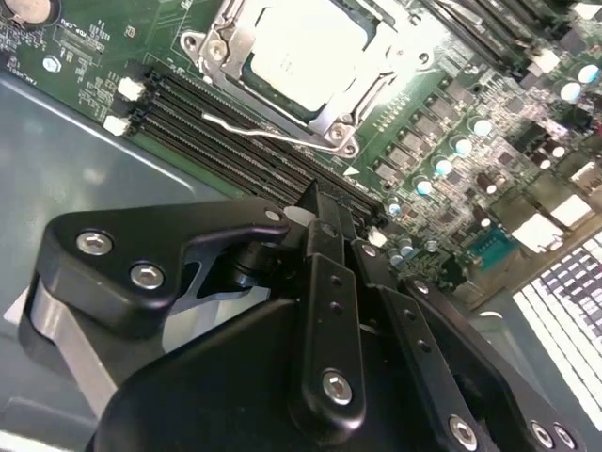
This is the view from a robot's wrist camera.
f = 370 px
please estimate depth for the cpu seen at (298, 50)

0.169 meters.

From the viewpoint of this shot, is the socket seen at (296, 71) under 0.087 meters away? Return a boolean.

False

What is the distance between the socket seen at (296, 71) and the cpu seen at (298, 50), measured point to point?

0.009 meters.

Not the pixel distance, the real one: how far is point (57, 349) from point (86, 45)?

0.158 meters.

